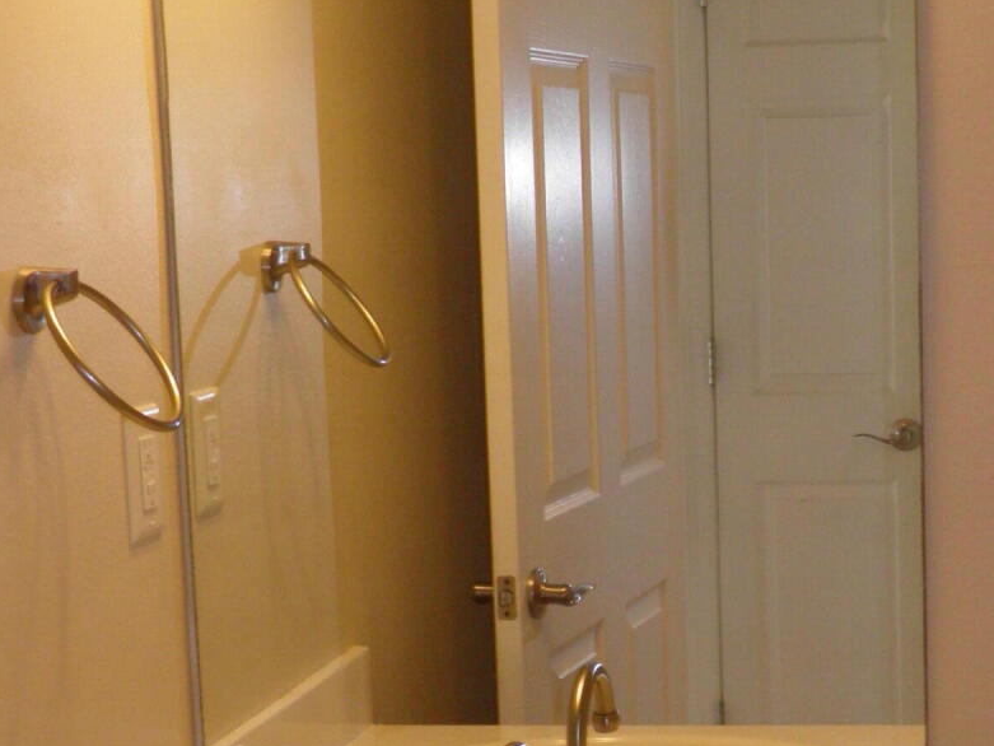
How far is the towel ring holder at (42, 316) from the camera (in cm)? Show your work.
Endpoints: (13, 281), (181, 422)
Physical span ≈ 17.8 cm
Apparent span = √((181 - 13)² + (422 - 281)²) = 219 px
Focal length ≈ 2210 px
Depth = focal length × physical span / apparent span = 2210 × 17.8 / 219 = 179.6 cm
